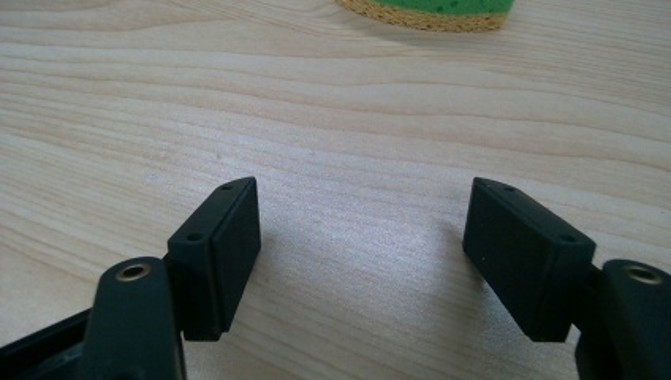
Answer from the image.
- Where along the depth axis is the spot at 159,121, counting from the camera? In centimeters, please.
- 13.1 centimeters
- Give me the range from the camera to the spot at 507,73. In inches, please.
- 5.6 inches
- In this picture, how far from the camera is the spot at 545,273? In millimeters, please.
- 65 millimeters
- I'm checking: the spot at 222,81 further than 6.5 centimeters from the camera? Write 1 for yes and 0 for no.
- 1
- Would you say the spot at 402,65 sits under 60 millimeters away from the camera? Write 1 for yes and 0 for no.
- 0
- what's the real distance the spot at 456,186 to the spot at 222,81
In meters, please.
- 0.101 meters
